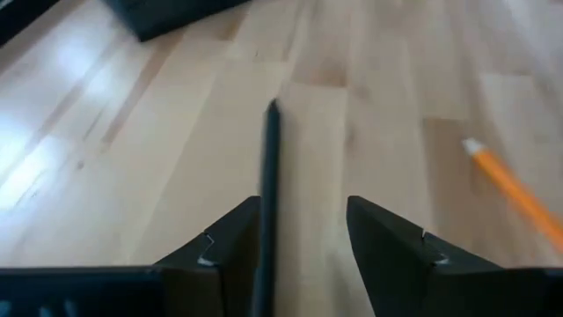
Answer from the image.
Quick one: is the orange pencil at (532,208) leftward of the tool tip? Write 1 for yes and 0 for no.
0
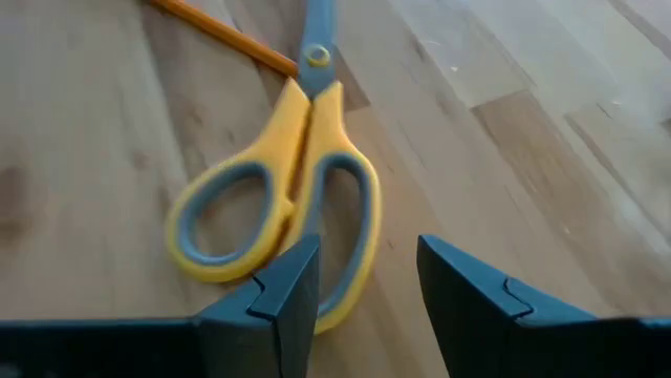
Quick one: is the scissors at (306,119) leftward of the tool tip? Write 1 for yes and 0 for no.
1
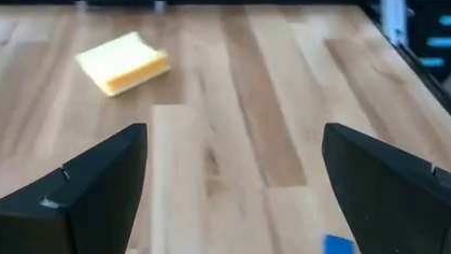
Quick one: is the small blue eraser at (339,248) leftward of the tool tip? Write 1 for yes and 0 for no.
0
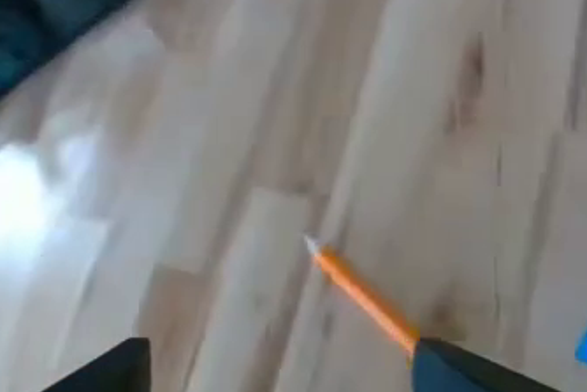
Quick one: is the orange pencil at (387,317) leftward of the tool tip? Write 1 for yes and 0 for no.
0
